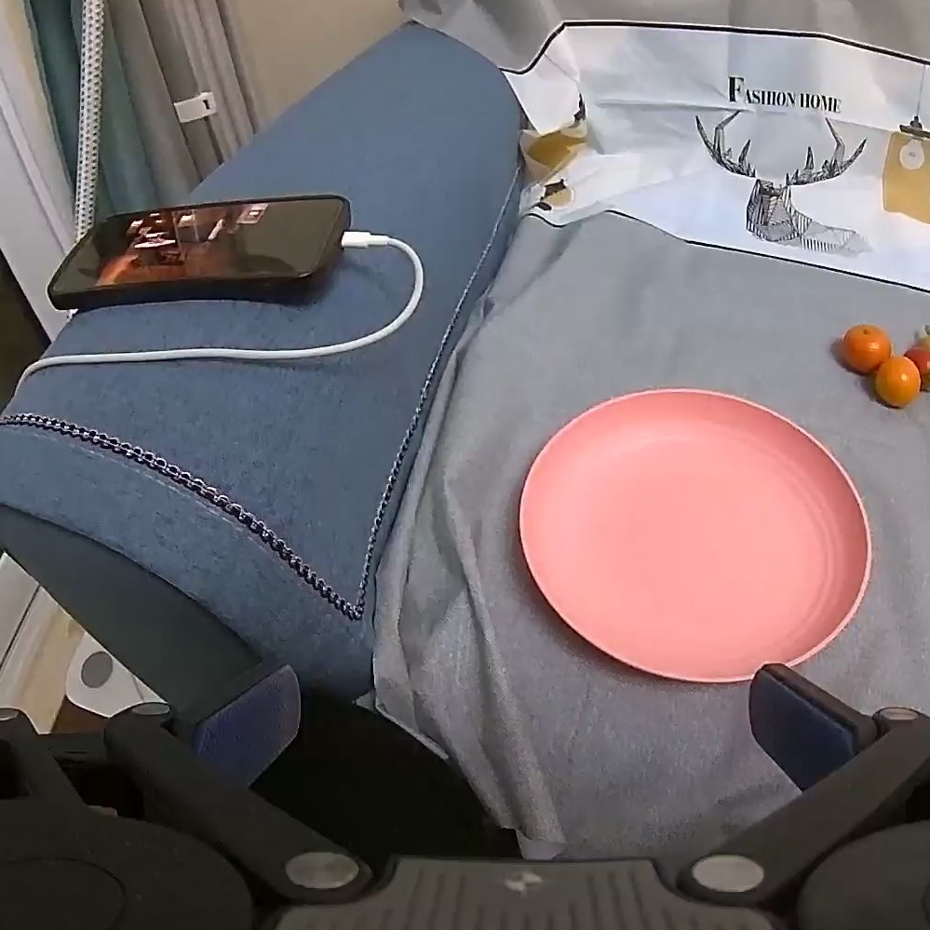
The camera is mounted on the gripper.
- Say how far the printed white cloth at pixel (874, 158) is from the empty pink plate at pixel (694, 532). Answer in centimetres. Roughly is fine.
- about 52cm
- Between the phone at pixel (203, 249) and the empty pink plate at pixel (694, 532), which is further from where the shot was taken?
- the empty pink plate
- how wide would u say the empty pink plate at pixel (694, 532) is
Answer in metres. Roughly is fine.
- about 0.20m
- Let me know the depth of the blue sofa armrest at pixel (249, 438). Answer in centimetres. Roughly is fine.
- about 27cm
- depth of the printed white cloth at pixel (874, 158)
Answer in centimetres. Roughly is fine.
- about 61cm
